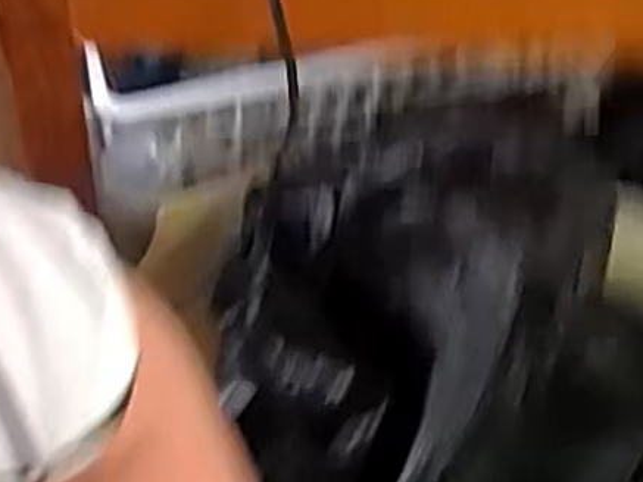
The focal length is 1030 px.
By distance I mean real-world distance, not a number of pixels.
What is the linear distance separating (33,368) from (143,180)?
0.54 meters

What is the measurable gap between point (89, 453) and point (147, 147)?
0.51 m

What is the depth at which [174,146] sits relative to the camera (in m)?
0.82

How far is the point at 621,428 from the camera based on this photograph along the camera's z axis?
2.506 ft

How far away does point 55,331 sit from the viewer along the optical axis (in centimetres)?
29.4

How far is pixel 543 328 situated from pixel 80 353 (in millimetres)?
421

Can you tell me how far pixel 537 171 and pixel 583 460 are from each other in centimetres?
20.5

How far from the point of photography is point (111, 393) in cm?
32.0

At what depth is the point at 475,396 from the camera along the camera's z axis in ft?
1.99

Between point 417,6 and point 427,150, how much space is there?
0.700ft

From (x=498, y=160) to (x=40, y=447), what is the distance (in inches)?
19.72

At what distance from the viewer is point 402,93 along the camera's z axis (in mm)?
876

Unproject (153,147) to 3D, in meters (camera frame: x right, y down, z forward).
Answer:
(-0.134, -0.074, 0.811)

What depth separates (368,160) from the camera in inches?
31.70

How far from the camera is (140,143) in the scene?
0.81m

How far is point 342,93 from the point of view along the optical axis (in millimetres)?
877

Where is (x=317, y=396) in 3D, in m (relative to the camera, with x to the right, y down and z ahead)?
(-0.004, 0.101, 0.677)

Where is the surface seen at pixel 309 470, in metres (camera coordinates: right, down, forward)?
(-0.008, 0.144, 0.656)
